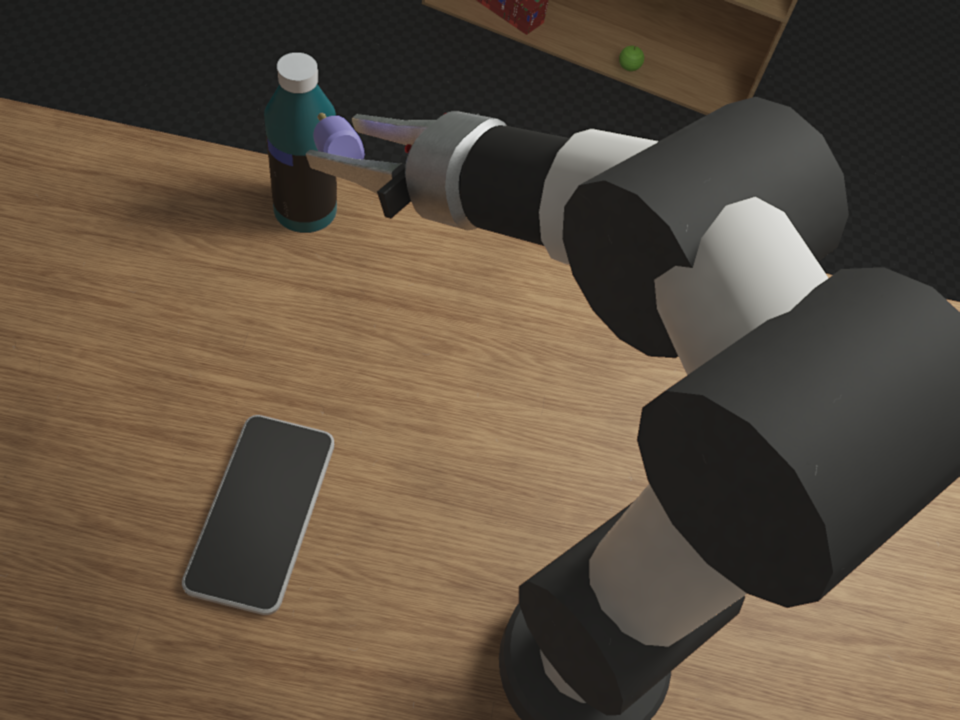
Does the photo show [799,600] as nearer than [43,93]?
Yes

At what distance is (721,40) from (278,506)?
198.3cm

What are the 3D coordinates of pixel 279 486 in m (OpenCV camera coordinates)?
(-0.152, 0.096, 0.750)

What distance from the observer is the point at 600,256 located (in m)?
0.463

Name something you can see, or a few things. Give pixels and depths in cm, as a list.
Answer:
- bottle (289, 143): 79.1 cm

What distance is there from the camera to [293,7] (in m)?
2.371

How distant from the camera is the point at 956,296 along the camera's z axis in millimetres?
2136

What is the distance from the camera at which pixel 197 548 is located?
718 mm

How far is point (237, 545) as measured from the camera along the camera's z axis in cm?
72.3

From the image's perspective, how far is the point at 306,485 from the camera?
0.753 m

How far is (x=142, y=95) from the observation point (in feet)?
7.124

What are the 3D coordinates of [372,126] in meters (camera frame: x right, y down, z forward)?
(-0.066, -0.143, 0.606)

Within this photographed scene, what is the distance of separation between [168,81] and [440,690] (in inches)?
72.98

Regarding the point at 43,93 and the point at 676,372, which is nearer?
the point at 676,372

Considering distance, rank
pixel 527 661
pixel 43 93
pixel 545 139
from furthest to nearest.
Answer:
pixel 43 93, pixel 527 661, pixel 545 139

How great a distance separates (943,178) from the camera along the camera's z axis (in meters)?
2.319

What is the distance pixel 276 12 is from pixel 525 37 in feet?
1.957

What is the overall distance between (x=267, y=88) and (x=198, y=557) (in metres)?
1.708
